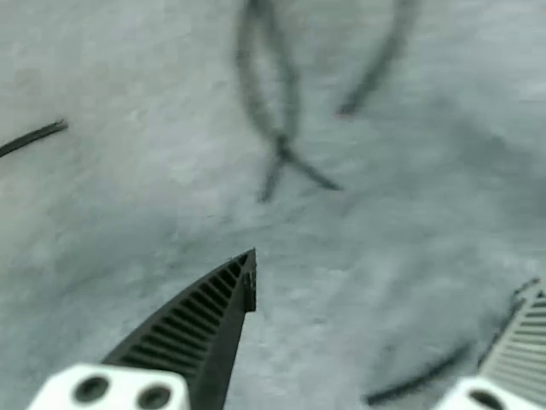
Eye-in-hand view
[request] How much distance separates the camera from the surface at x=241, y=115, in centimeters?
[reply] Around 20.2 centimeters.
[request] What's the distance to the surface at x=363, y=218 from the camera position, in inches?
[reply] Around 7.2 inches.
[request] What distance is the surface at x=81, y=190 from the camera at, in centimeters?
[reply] Depth: 21.9 centimeters.
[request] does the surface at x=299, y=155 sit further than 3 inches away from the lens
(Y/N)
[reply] Y
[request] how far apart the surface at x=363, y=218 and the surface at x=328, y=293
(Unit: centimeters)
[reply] Estimated: 3.9 centimeters.
